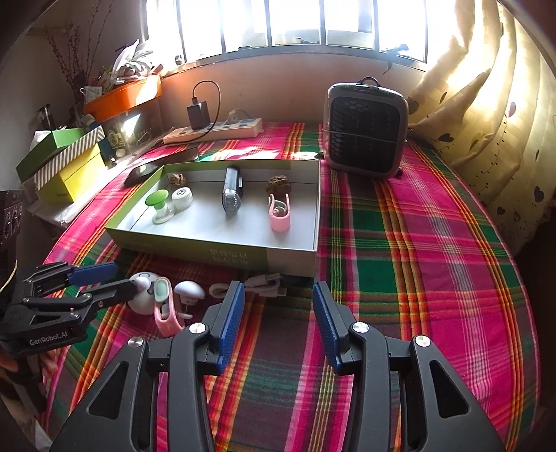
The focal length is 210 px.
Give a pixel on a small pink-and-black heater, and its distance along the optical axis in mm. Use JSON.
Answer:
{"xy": [365, 132], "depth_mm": 241}

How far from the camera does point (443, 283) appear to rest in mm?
158

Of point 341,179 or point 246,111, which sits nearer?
point 341,179

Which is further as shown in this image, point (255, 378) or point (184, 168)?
point (184, 168)

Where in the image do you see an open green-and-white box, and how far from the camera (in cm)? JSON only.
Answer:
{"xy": [208, 250], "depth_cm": 17.7}

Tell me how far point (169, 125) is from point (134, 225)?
547 millimetres

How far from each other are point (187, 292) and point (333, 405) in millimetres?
135

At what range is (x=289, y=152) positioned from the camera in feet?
1.197

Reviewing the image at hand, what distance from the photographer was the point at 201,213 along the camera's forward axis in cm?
25.2

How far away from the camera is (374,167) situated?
264mm

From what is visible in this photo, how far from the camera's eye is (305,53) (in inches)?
15.51

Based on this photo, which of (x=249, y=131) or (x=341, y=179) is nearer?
(x=341, y=179)

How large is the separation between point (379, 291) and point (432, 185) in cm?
24.1

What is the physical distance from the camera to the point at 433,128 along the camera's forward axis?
36.4 centimetres

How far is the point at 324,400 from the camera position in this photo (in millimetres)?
109

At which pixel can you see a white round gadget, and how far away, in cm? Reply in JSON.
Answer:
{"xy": [138, 301], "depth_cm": 15.3}

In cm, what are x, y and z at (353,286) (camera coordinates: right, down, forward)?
(6.6, 4.5, 17.0)

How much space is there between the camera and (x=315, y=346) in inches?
5.44

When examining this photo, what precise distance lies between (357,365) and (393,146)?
0.873 feet

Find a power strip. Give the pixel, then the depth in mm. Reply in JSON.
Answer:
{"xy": [215, 130], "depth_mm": 436}

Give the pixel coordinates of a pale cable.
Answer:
[263, 282]

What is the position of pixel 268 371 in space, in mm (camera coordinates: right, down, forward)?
(-5, 96, 127)
